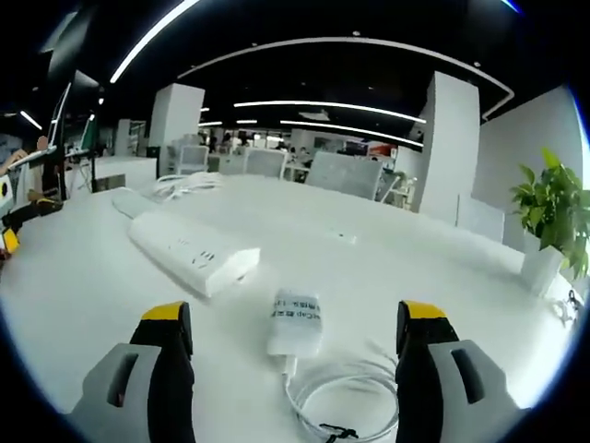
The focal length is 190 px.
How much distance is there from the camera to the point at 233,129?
487.5 centimetres

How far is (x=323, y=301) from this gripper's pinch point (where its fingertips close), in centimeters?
7.5

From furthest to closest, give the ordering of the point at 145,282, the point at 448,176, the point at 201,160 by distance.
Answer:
the point at 201,160
the point at 448,176
the point at 145,282

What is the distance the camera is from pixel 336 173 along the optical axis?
4.134ft

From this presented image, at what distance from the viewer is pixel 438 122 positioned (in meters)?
2.112

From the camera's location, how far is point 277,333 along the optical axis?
11.0cm

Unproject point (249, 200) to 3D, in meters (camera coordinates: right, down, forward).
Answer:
(-0.127, -0.054, 0.529)

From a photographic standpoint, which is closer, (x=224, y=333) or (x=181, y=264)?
(x=224, y=333)

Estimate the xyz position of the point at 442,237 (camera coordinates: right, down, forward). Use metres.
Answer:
(0.449, 0.054, 0.468)

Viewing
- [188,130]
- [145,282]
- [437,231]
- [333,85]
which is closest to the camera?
[145,282]

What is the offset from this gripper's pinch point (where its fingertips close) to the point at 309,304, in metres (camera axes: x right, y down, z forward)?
(-0.001, 0.005, 0.002)

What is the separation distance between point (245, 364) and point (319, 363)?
0.185 feet

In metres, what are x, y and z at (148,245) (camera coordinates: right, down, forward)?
(-0.191, 0.033, 0.201)

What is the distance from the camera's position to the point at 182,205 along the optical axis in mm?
419

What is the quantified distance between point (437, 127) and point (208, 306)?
3.372m

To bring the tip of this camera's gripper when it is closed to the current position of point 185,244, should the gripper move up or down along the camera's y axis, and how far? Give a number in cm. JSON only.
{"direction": "up", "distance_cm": 2.8}

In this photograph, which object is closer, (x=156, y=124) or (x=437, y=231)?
(x=437, y=231)

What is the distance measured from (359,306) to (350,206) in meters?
0.499

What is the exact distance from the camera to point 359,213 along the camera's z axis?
22.60 inches

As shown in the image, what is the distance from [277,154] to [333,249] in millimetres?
1845

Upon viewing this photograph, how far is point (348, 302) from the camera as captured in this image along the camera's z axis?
0.196m

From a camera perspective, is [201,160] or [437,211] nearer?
[437,211]

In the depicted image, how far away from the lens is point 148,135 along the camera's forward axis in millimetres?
4028

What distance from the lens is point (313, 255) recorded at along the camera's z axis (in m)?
0.292

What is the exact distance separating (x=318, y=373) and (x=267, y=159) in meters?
2.065

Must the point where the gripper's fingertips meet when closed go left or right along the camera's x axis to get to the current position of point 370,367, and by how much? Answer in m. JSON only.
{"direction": "right", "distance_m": 0.049}

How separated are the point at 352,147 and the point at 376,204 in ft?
13.538
